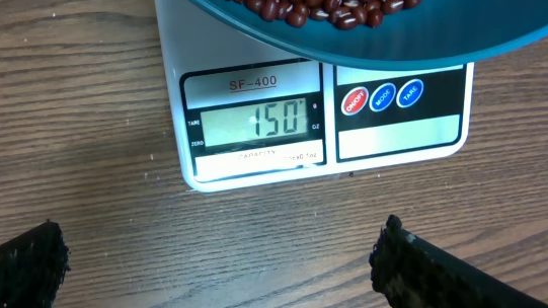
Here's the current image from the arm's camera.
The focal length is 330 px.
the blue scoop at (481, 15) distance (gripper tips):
10.4 centimetres.
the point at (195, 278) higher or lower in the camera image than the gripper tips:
Lower.
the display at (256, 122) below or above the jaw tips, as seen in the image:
Above.
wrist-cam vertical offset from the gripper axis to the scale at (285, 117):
0.5 centimetres up.
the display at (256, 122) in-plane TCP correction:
1.5 centimetres to the right, then 0.3 centimetres up.
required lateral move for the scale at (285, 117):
Right.
